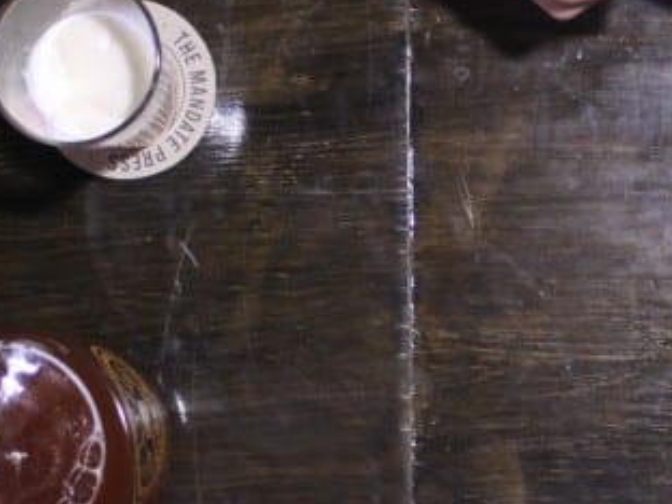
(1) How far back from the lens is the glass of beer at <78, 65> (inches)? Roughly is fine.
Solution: Close to 29 in.
